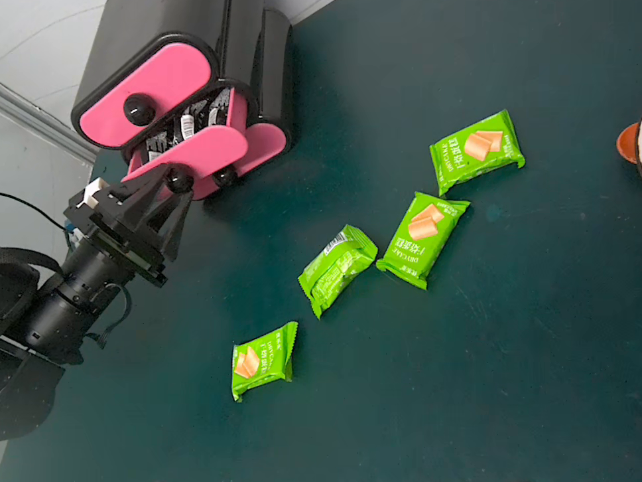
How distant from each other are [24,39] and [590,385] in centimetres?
92.3

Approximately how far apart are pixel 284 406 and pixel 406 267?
0.162 meters

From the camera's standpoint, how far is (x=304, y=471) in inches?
14.39

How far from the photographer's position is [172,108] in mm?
506

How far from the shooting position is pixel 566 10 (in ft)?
1.360

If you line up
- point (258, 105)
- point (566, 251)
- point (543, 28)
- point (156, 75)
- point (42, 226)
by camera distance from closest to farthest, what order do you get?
point (566, 251)
point (543, 28)
point (156, 75)
point (258, 105)
point (42, 226)

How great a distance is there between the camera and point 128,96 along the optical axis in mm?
489

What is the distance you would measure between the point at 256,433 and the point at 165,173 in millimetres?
263

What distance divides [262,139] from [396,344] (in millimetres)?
293

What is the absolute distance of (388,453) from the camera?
333 millimetres

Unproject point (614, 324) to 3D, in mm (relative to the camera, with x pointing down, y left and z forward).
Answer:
(52, -192, 287)

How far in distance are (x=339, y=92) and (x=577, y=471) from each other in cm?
43.4

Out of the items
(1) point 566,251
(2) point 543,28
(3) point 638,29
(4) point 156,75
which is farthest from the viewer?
(4) point 156,75

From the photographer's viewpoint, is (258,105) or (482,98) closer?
(482,98)

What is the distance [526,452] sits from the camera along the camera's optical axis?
0.284 meters

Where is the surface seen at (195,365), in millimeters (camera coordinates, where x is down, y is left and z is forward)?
(129, 138, 493)

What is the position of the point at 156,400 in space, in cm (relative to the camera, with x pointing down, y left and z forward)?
(17.0, 18.8, 50.6)

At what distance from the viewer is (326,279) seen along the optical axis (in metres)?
0.422

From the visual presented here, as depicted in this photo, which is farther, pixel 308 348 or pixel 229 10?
pixel 229 10

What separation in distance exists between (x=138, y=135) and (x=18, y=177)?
509 mm

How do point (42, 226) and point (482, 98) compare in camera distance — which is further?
point (42, 226)

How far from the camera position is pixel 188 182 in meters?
0.506

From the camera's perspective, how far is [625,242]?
30.5cm
